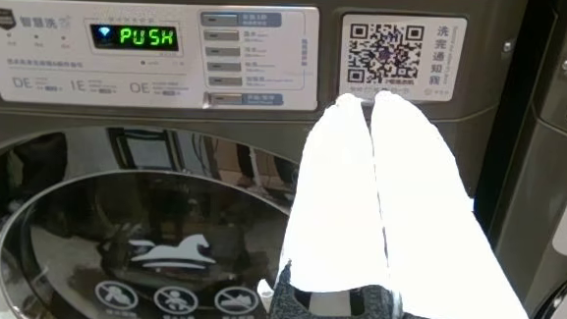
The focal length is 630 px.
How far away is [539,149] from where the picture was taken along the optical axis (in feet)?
1.974

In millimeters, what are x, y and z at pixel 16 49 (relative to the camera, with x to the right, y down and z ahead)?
(-224, -93, 549)

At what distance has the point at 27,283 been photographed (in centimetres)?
80.9

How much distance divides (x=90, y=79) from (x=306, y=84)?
187 mm

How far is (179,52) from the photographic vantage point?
538 millimetres

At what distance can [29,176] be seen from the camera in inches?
26.67

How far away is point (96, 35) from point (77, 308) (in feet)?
1.459

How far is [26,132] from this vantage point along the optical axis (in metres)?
0.617

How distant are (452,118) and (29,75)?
1.236ft

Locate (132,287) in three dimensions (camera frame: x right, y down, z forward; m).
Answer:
(-0.185, 0.156, 0.806)

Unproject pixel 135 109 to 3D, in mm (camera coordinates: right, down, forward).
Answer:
(-133, -46, 587)

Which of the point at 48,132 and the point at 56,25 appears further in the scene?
the point at 48,132

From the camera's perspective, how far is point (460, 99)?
1.862 ft

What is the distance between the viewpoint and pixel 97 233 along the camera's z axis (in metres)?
0.744

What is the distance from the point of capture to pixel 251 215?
2.312 ft

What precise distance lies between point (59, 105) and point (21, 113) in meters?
0.040

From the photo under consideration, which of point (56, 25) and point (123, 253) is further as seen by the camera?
point (123, 253)

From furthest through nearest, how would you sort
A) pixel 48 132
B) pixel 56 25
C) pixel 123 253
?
pixel 123 253, pixel 48 132, pixel 56 25

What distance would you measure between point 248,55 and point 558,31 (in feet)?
0.868

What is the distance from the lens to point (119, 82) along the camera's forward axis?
56.5 cm

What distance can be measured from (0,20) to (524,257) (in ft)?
1.864

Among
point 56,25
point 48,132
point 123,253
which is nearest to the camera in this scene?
point 56,25
